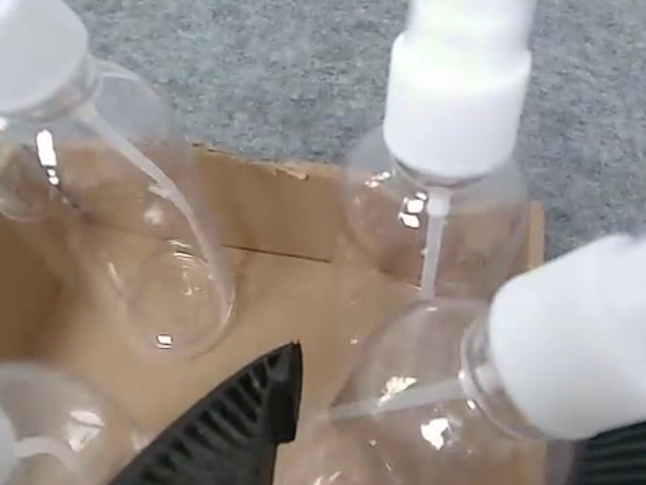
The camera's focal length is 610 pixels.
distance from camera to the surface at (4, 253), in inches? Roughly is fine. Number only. 8
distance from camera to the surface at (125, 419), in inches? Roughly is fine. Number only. 8
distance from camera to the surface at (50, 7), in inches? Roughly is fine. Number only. 4
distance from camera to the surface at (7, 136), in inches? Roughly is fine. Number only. 5
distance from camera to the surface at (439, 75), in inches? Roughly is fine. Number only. 4
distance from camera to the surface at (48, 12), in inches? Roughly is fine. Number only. 4
